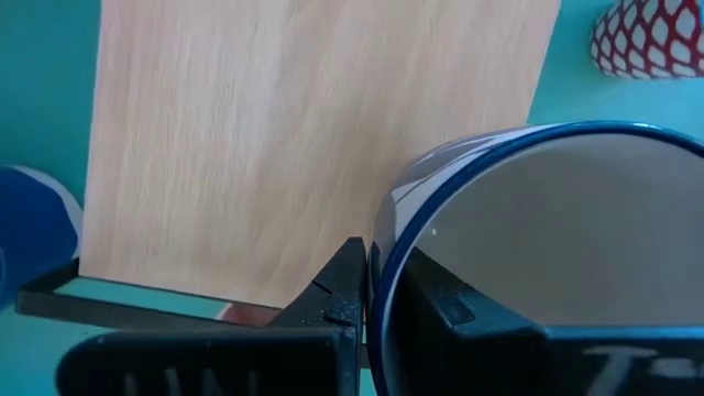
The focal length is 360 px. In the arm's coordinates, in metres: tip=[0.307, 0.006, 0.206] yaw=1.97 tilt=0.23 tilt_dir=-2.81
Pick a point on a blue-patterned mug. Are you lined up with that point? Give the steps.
Blue-patterned mug: at (553, 209)
Spot straight below the gripper: (371, 220)
Offset right in the image ≈ 0.052 m
Offset up in the image ≈ 0.015 m
Image right, in the arm's axes = (cos(yaw), sin(yaw)) = (cos(1.97), sin(1.97)) = (-0.389, 0.921)
Image up, in the arm's axes = (-sin(yaw), cos(yaw)) = (-0.921, -0.389)
Move = offset right × image right + offset up × image up = 0.052 × (-0.389, 0.921) + 0.015 × (-0.921, -0.389) = (-0.034, 0.042) m
Goal = tip + move = (0.307, 0.006) + (-0.034, 0.042) = (0.273, 0.048) m
Length of the move = √((-0.034)² + 0.042²) = 0.054 m
Lined up (within 0.02 m)? 0.054 ≥ 0.02, so no
